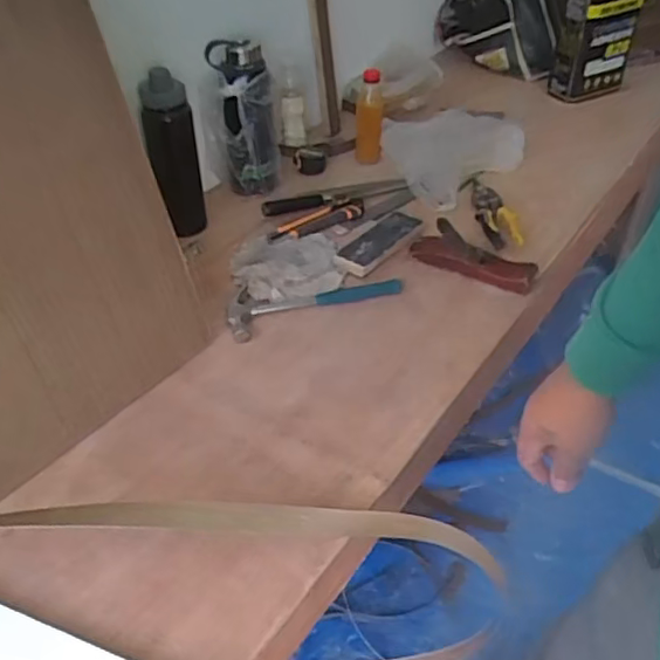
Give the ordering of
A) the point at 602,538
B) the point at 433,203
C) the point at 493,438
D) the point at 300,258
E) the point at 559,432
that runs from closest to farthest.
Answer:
the point at 559,432 → the point at 300,258 → the point at 433,203 → the point at 602,538 → the point at 493,438

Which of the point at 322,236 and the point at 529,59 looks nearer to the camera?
the point at 322,236

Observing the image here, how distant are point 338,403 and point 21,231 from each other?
0.41 m

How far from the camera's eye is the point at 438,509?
1.47m

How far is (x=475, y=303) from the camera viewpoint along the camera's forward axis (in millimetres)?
998

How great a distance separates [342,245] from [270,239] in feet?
0.39

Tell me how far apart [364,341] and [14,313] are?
441mm

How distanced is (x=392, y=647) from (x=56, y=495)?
0.77m

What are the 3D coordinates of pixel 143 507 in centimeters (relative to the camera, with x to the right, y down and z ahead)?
(-18.3, 17.4, 67.0)

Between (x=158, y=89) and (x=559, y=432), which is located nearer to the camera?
(x=559, y=432)

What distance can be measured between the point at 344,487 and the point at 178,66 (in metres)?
0.70

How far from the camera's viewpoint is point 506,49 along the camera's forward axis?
1.61 metres

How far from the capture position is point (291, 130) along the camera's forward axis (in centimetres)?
137.8

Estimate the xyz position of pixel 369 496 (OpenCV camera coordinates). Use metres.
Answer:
(0.042, 0.180, 0.738)

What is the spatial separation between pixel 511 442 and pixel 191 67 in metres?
1.07

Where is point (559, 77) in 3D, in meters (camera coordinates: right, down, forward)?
(0.498, -0.546, 1.478)

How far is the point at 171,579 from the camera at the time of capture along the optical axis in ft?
2.18

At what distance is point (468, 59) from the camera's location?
5.348ft

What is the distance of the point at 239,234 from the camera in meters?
1.19

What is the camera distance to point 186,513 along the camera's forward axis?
674 millimetres

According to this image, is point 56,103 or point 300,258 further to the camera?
point 300,258

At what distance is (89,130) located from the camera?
72.5 cm

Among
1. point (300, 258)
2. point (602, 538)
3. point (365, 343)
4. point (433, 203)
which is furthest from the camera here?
point (602, 538)
